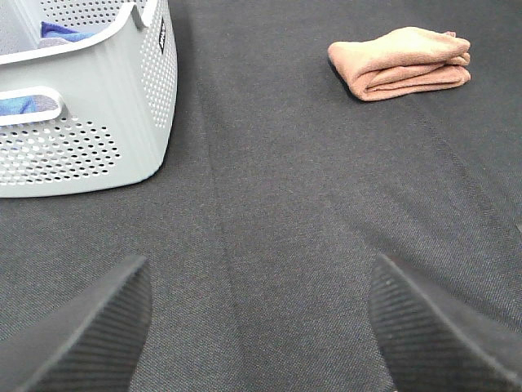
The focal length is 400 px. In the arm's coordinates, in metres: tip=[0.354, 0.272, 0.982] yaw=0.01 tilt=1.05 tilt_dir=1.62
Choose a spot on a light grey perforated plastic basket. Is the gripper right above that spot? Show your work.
Light grey perforated plastic basket: pixel (90, 107)
Going straight down, the gripper lands: below the picture
Error right in the picture ≈ -0.157 m
Error up in the picture ≈ 0.232 m
Picture right, in the arm's axes = (cos(yaw), sin(yaw)) = (cos(0.01), sin(0.01)) = (1.000, 0.010)
Picture up, in the arm's axes = (-sin(yaw), cos(yaw)) = (-0.010, 1.000)
Move = error right × picture right + error up × picture up = -0.157 × (1.000, 0.010) + 0.232 × (-0.010, 1.000) = (-0.159, 0.230) m
Target = tip + move = (0.354, 0.272) + (-0.159, 0.230) = (0.195, 0.502) m
Distance to move = √((-0.159)² + 0.230²) = 0.280 m
Lined up (within 0.02 m)? 0.280 ≥ 0.02, so no
